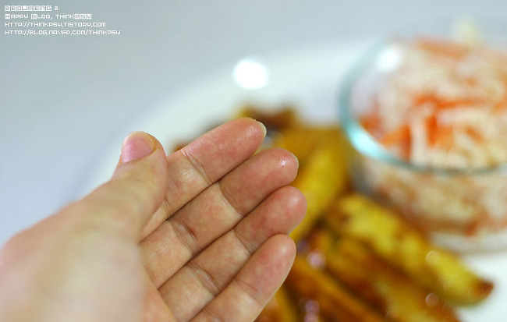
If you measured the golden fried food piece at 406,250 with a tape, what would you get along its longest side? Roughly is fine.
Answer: 3 inches
